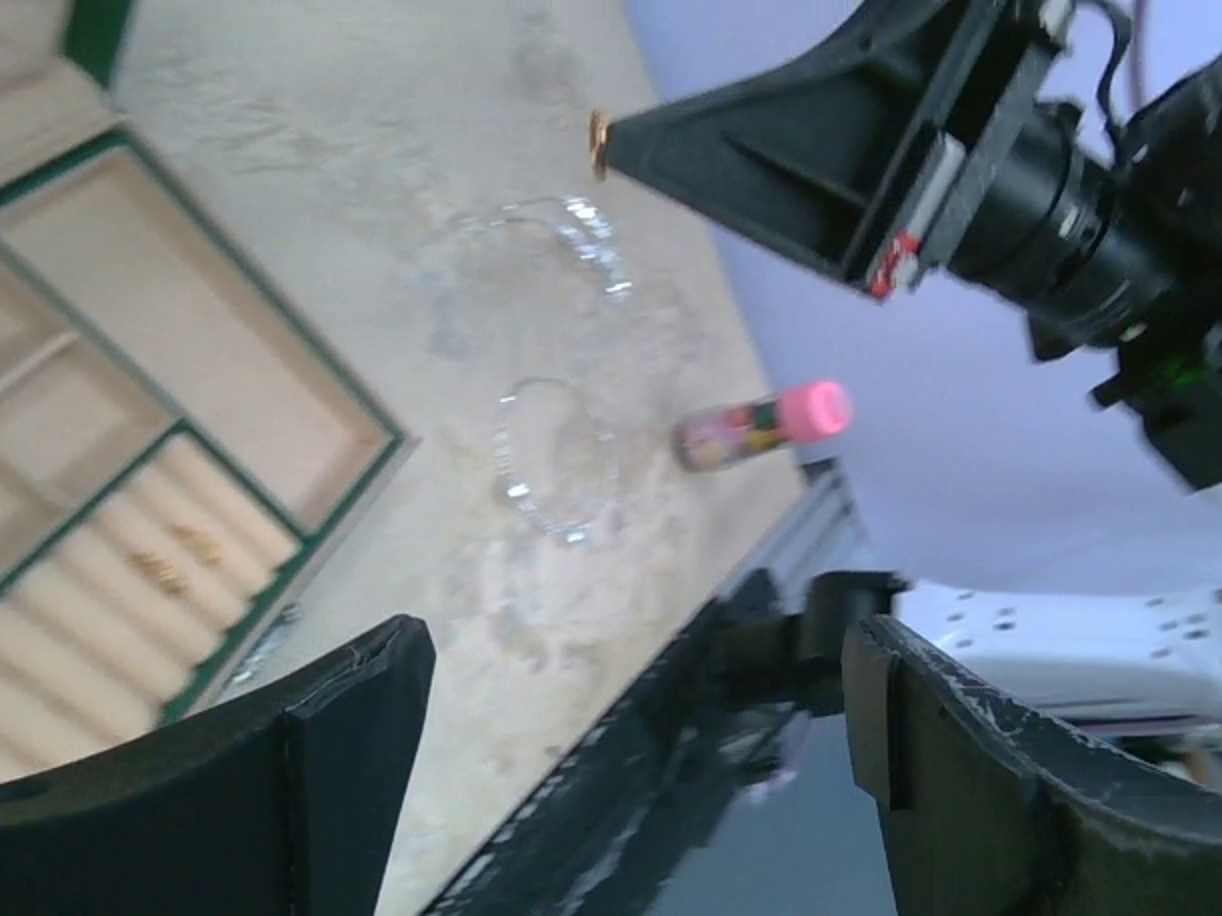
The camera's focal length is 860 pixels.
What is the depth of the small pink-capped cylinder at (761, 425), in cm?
66.2
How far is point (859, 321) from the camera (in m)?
0.803
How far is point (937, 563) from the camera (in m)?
0.872
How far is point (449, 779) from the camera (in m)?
0.443
